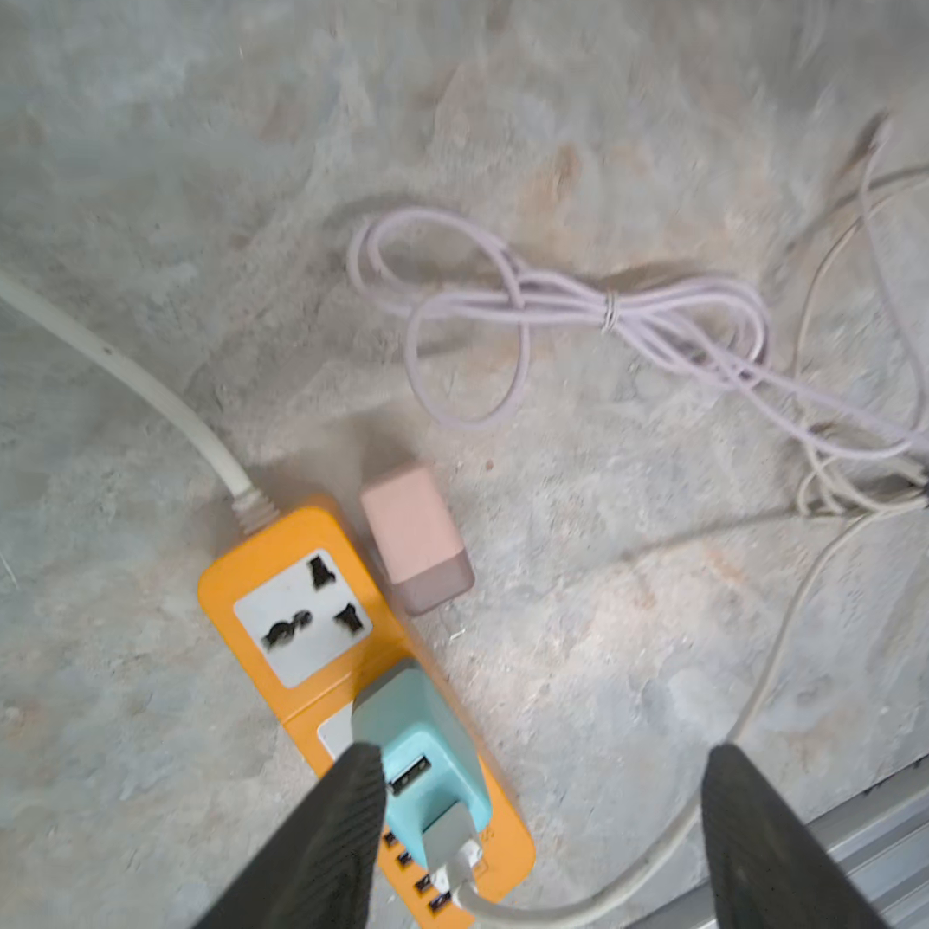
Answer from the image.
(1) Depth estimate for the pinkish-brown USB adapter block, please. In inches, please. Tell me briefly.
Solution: The camera is separated from the pinkish-brown USB adapter block by 7.6 inches.
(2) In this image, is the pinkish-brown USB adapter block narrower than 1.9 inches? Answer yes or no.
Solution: yes
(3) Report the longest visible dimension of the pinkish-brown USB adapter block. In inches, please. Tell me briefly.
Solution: At full length, the pinkish-brown USB adapter block measures close to 1.7 inches.
